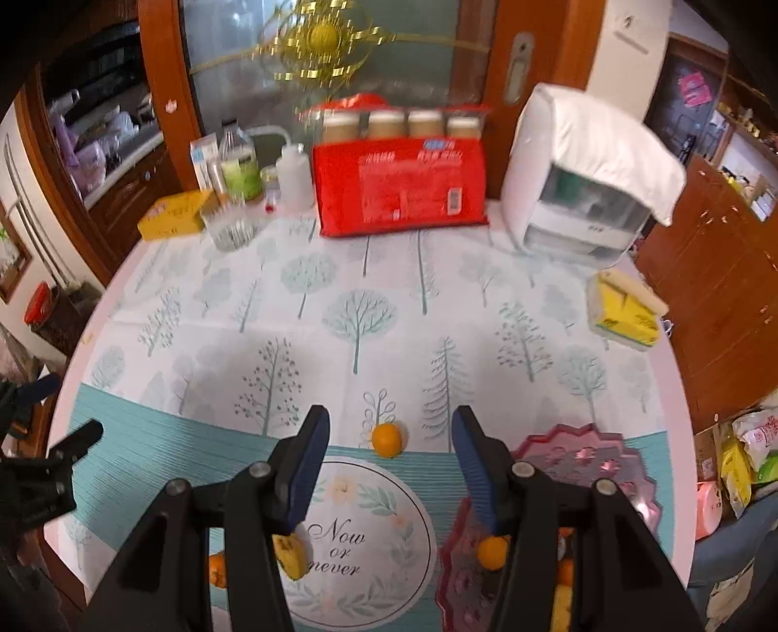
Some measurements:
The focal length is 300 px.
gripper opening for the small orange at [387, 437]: 3.0 cm
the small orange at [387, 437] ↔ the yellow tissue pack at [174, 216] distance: 57.8 cm
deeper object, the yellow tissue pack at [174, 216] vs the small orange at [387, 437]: The yellow tissue pack
